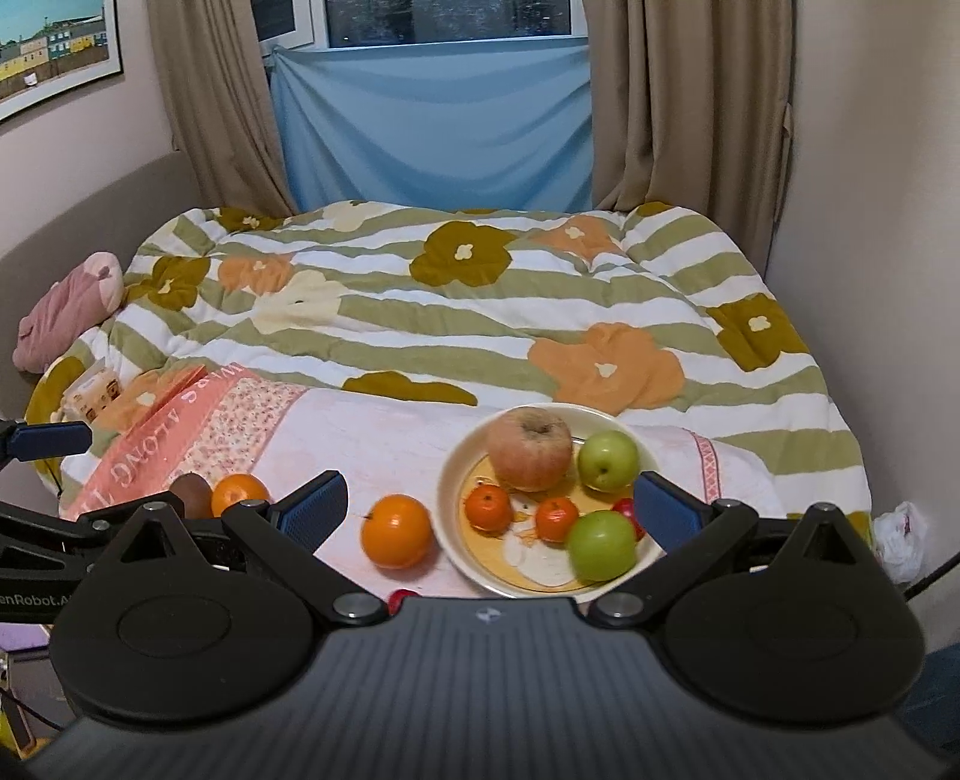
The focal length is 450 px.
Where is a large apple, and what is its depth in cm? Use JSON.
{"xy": [608, 459], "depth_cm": 35.3}
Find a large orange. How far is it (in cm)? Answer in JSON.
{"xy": [395, 531], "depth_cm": 31.3}
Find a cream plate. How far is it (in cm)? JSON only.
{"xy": [585, 420], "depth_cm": 41.7}
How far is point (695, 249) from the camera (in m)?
1.002
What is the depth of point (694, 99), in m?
0.970
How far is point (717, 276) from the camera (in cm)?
95.4
